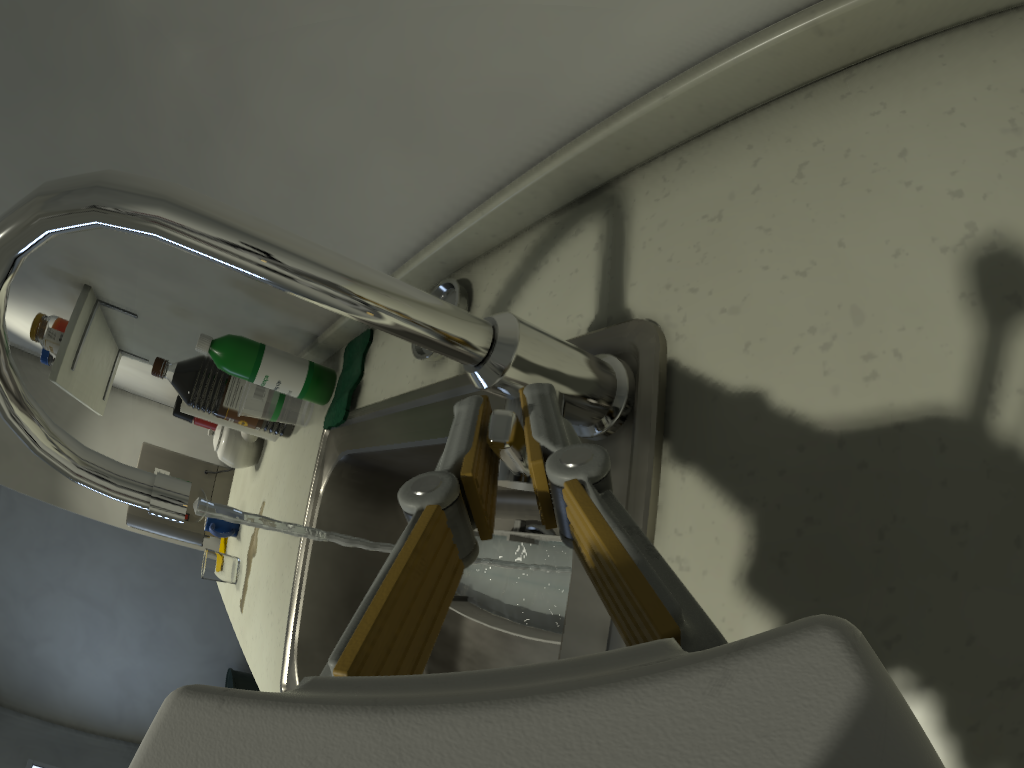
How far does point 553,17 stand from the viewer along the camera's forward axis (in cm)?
21.3

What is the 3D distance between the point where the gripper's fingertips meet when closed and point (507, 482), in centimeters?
4.7

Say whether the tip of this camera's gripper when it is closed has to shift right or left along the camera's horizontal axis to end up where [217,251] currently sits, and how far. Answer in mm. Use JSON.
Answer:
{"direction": "left", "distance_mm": 102}

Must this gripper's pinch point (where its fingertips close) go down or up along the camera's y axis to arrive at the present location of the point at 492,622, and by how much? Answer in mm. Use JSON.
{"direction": "down", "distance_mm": 232}

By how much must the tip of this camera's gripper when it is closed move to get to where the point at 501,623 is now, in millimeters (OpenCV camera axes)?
(-10, 233, 297)

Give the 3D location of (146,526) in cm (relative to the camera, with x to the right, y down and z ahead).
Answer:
(-134.0, 52.2, 136.6)

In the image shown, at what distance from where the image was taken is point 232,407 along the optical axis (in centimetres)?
77.7

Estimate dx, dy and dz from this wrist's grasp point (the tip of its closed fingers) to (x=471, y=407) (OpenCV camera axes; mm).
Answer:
(-14, -11, 0)

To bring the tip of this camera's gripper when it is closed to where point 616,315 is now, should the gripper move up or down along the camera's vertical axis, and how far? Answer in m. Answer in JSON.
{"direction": "up", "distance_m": 0.059}

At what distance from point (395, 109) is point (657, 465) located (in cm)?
28.4

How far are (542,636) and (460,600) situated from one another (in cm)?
16.7

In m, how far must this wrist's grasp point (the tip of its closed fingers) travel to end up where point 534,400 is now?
0.017

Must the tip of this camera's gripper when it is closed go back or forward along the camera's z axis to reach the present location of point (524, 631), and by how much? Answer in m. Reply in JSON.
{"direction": "forward", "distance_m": 0.263}

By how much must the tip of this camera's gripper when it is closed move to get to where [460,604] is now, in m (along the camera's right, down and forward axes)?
(-0.061, 0.243, 0.361)

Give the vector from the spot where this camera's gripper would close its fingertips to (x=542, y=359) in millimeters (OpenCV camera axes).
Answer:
(14, -30, 41)

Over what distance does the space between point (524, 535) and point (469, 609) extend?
0.448 ft

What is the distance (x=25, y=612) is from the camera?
1943 mm

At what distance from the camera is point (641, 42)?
0.716ft

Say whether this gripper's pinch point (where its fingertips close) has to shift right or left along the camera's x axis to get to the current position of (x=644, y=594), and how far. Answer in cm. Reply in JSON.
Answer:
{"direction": "right", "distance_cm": 2.4}

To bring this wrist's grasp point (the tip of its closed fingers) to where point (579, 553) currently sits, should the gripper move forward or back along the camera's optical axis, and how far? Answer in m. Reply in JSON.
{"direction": "back", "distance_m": 0.054}
